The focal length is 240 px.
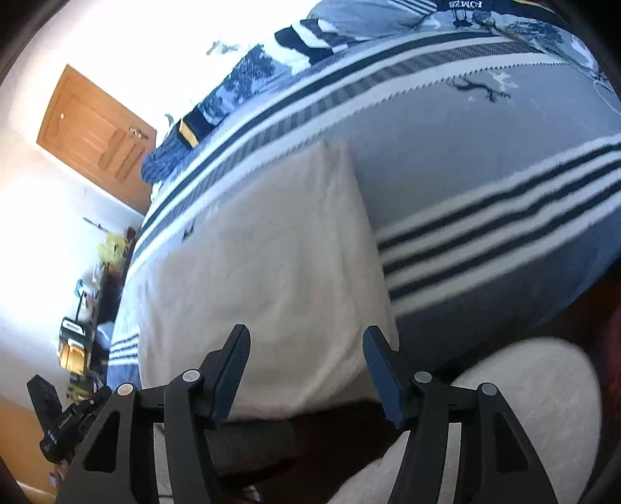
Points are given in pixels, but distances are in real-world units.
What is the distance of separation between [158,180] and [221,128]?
501 millimetres

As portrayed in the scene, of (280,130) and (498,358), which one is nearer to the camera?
(498,358)

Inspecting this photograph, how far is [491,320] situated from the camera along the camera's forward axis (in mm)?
140

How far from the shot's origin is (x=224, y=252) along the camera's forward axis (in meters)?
0.274

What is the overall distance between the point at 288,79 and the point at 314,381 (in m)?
0.918

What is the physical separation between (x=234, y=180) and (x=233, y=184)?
1.4cm

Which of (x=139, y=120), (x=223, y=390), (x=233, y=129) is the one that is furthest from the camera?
(x=139, y=120)

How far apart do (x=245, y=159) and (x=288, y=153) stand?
0.143m

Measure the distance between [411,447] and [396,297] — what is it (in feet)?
0.509

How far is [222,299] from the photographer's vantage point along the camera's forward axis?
23.9 cm

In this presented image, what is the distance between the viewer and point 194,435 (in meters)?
0.046

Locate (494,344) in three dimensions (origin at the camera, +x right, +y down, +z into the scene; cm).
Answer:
(14.2, 5.9, 13.2)

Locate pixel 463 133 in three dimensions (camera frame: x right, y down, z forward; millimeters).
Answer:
(188, -159, 207)

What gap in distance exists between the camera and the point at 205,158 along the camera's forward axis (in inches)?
27.65

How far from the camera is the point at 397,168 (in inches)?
9.55

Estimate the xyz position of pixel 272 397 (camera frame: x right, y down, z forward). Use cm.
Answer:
(-2.5, 10.0, 16.1)

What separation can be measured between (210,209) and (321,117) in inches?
11.32

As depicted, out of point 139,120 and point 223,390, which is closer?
point 223,390

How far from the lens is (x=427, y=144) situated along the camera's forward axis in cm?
23.2

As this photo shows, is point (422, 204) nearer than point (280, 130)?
Yes

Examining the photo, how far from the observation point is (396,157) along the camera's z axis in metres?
0.249

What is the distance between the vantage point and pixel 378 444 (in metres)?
0.144

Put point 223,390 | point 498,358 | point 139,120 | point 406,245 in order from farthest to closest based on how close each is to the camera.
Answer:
1. point 139,120
2. point 406,245
3. point 498,358
4. point 223,390
